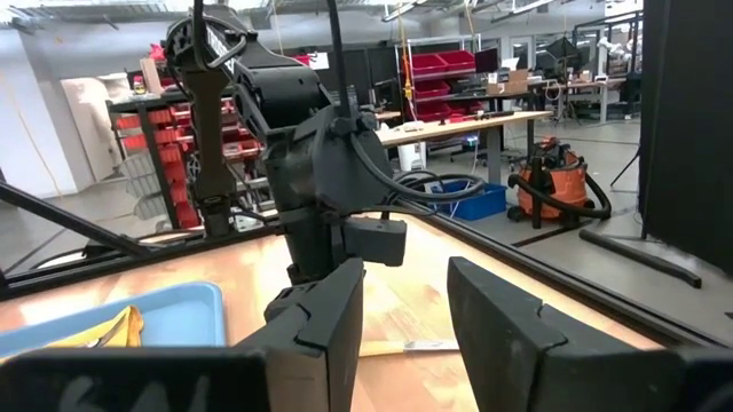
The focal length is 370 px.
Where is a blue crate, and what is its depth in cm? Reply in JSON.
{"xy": [485, 205], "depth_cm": 288.2}
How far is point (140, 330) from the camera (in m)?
0.462
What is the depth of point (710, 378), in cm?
3.5
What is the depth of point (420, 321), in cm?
41.4
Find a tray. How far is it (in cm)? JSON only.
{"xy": [181, 309], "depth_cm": 50.0}
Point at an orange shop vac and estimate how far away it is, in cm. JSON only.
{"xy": [551, 193], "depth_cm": 245.8}
